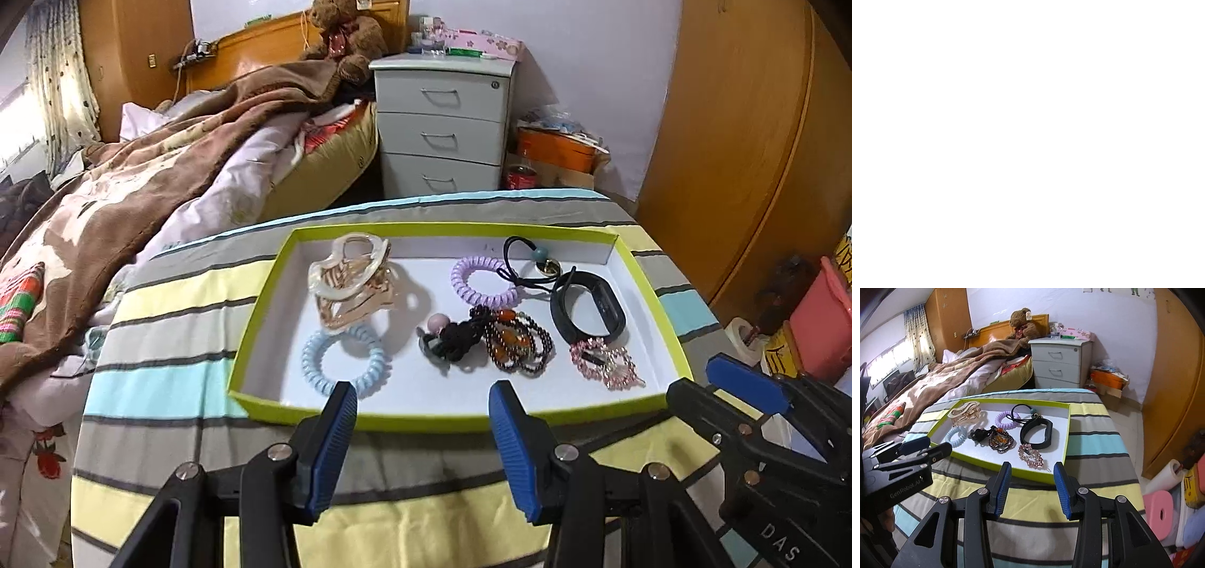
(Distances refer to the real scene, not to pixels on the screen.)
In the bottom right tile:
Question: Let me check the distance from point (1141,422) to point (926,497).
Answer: Roughly 1422 millimeters

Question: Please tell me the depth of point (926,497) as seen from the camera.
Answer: Roughly 156 millimeters

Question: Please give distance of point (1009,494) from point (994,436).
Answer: Roughly 106 millimeters

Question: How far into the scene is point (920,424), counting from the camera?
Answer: Roughly 319 millimeters

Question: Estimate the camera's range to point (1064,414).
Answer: Roughly 259 millimeters

